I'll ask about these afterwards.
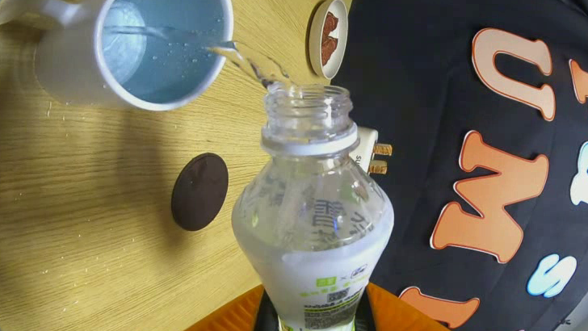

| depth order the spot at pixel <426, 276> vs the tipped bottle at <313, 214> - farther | the spot at pixel <426, 276> |
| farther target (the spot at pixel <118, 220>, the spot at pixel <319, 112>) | the spot at pixel <118, 220> |
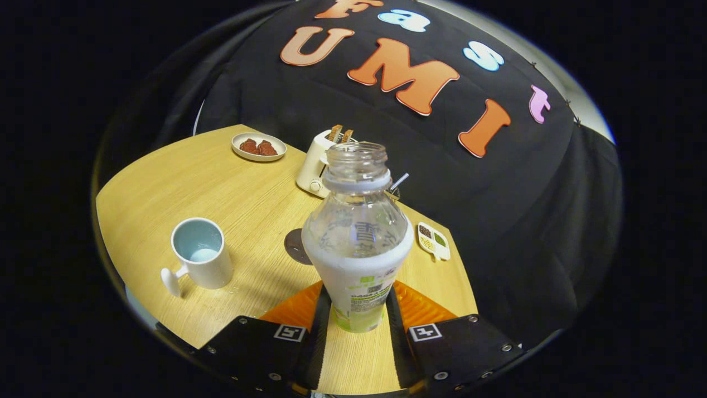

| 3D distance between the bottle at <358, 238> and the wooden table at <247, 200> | 396 mm |
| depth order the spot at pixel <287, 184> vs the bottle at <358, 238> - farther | the spot at pixel <287, 184> |
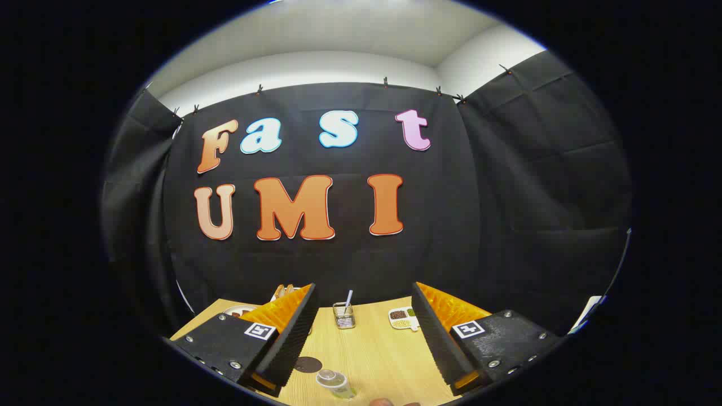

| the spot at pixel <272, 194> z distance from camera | 730 mm |
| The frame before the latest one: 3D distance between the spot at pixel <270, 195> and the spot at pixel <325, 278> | 403 mm |
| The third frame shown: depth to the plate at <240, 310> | 569 mm |
